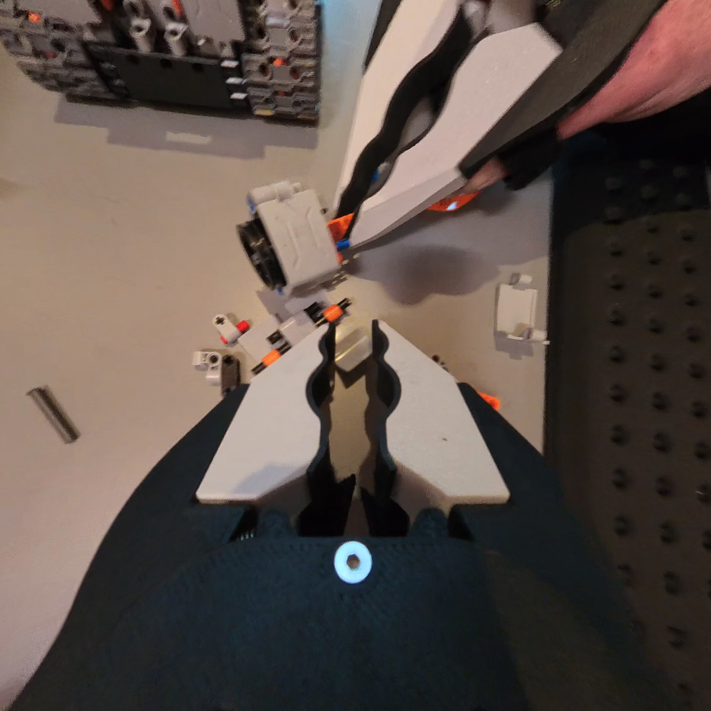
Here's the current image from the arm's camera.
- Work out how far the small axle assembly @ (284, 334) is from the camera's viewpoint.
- 16cm.
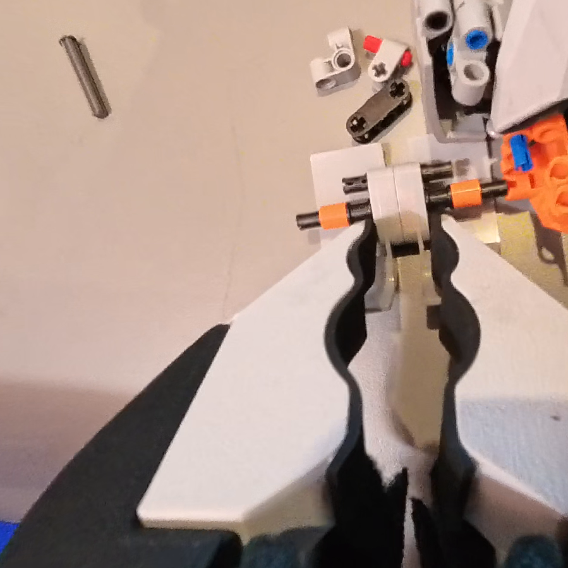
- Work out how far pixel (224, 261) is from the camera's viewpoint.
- 18cm.
